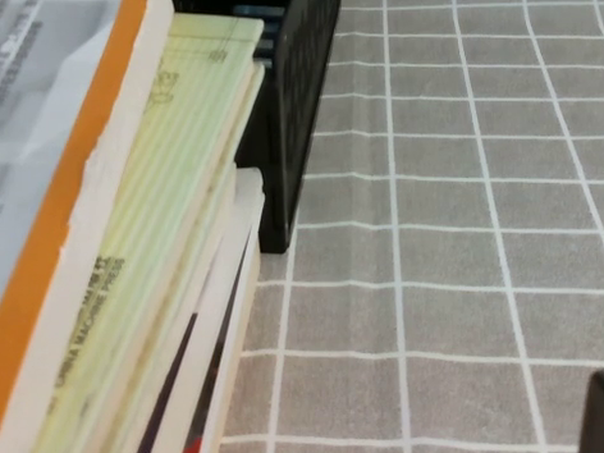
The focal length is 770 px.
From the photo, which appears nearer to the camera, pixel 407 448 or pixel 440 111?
pixel 407 448

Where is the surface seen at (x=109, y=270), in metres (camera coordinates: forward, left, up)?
(0.183, 0.045, -0.010)

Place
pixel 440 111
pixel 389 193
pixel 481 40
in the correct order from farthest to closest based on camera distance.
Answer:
1. pixel 481 40
2. pixel 440 111
3. pixel 389 193

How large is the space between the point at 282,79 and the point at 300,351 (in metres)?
0.11

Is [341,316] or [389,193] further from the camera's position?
[389,193]

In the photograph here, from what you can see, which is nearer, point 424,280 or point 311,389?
point 311,389

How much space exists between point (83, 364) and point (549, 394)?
0.20 metres

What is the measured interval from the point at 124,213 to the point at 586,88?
364 mm

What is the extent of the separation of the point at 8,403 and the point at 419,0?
49.2cm

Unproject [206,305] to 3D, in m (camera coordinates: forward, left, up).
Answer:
(0.250, 0.030, -0.025)

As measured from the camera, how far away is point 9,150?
7.59 inches

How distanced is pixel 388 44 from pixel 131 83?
1.078 ft

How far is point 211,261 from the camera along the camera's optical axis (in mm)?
251

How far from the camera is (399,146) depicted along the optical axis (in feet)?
1.42

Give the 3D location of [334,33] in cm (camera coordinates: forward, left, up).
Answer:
(53.1, -2.2, 13.2)

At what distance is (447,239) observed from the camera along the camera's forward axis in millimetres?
375

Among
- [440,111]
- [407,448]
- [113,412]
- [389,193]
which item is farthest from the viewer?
[440,111]

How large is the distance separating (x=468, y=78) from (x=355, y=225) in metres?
0.16

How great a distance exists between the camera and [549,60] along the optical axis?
50.2 cm

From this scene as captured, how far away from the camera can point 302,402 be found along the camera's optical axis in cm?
30.4

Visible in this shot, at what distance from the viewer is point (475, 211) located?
390 millimetres

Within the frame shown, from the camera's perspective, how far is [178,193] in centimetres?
20.4

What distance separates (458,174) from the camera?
41.3 cm
